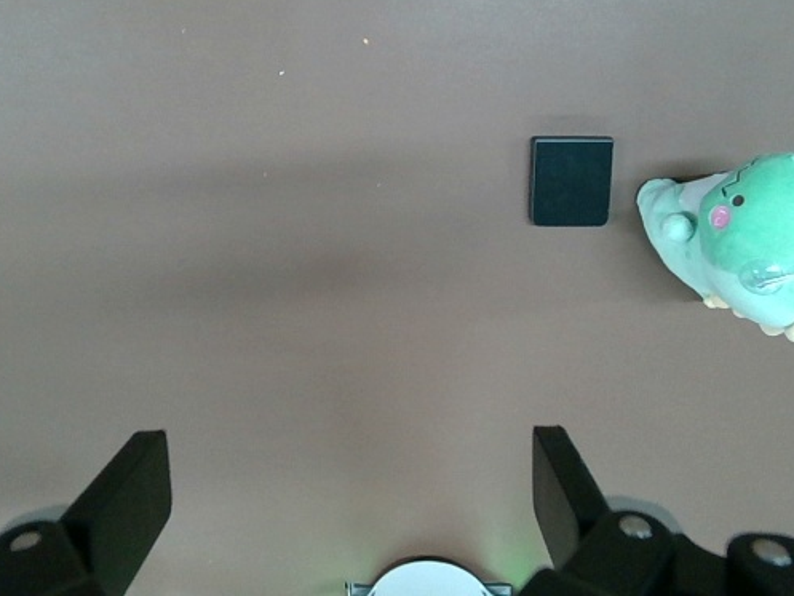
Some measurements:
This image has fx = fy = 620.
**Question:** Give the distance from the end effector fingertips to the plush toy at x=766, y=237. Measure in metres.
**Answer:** approx. 0.365 m

